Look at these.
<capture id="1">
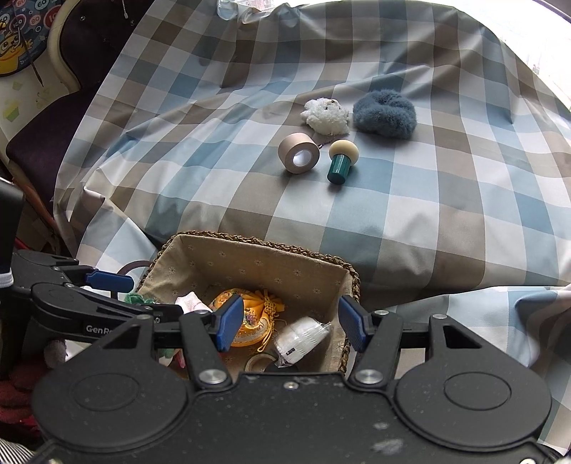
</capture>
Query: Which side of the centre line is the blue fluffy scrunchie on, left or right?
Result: Right
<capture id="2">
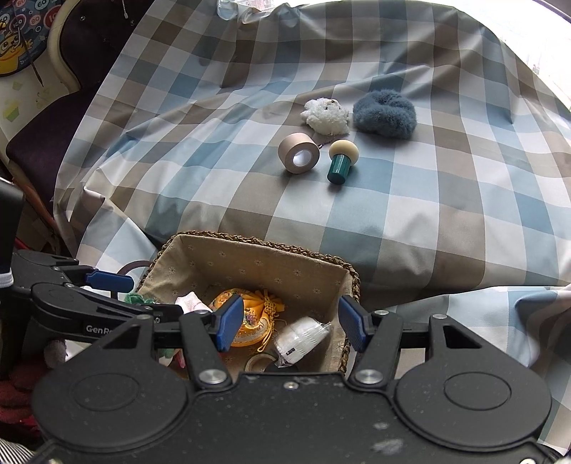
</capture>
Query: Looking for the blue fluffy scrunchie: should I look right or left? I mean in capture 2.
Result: Right
